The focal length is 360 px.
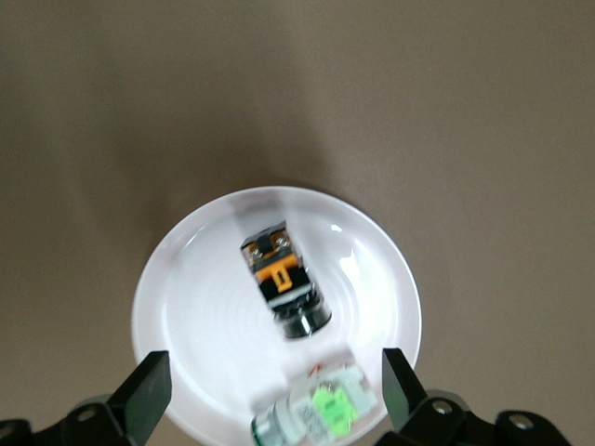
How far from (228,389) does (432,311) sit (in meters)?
0.150

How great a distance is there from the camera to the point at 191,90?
22.0cm

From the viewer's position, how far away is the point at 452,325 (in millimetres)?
248

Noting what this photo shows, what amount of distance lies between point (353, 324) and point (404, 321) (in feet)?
0.110

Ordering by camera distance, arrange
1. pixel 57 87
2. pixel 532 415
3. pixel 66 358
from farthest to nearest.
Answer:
pixel 66 358
pixel 57 87
pixel 532 415

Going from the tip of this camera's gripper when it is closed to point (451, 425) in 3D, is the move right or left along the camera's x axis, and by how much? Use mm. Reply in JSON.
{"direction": "right", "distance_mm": 52}

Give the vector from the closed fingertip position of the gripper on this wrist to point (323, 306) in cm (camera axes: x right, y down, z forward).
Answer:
(2.5, -1.1, 5.3)

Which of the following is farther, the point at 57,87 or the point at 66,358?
the point at 66,358

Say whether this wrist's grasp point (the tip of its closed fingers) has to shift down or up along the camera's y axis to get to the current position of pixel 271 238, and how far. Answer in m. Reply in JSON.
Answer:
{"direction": "up", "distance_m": 0.052}

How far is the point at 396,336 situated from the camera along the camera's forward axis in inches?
9.41

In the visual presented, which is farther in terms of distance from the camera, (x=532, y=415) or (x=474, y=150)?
(x=474, y=150)

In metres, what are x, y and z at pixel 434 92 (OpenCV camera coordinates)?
(0.084, -0.083, 0.224)

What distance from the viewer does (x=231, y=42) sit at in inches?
8.53

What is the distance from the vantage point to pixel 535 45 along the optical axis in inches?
8.69

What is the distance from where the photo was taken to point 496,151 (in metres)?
0.230

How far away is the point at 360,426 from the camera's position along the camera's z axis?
0.236 metres

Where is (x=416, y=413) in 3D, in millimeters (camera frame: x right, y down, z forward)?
(33, 54, 101)

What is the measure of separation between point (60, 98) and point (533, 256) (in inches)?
12.66

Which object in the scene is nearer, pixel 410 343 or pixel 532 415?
pixel 532 415

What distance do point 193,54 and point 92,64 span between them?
0.062 m

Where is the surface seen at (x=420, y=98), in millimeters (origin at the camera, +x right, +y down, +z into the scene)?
(76, -79, 224)

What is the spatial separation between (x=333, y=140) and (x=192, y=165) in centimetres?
9.0

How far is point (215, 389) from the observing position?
24.5 cm

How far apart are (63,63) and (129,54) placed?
0.041 meters

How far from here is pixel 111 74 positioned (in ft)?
0.714

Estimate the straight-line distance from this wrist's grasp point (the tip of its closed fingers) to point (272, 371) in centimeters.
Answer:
9.1

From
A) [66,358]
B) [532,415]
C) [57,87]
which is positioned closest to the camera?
[532,415]
